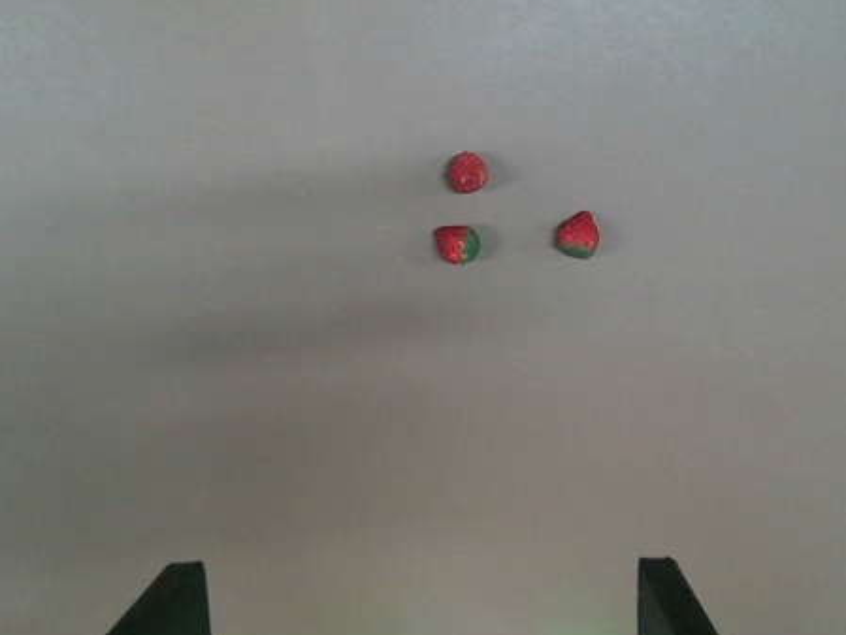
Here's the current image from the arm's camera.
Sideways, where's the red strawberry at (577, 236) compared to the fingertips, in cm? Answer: Around 9.7 cm right.
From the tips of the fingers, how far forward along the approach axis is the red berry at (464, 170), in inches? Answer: 16.3 in from the fingertips.
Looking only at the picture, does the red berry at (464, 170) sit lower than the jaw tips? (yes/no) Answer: No.
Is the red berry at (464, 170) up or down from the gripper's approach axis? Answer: Shift up.
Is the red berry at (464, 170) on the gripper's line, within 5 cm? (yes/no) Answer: no
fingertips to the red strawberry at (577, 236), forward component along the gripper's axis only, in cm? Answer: 41.3 cm or so.
